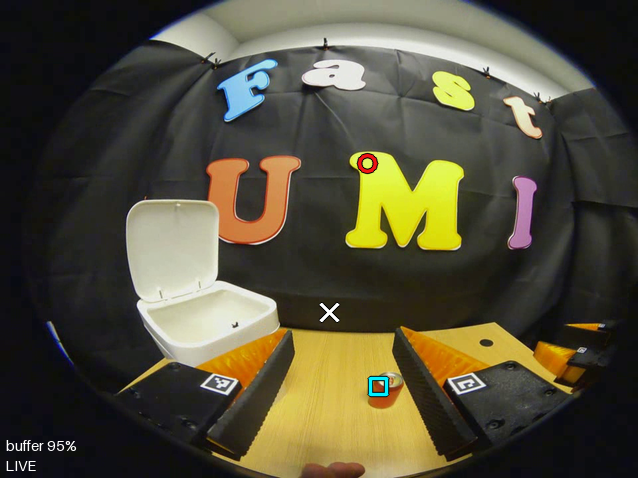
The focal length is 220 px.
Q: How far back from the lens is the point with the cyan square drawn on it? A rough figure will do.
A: From where the picture was taken, the point with the cyan square drawn on it is about 302 millimeters away.
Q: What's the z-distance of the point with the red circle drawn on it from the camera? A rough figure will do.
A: Measured from the camera, the point with the red circle drawn on it is 547 millimeters away.
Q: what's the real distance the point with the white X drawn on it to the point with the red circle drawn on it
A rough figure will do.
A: distance from the point with the white X drawn on it to the point with the red circle drawn on it is roughly 511 millimeters
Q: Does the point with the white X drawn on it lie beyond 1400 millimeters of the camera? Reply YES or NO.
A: NO
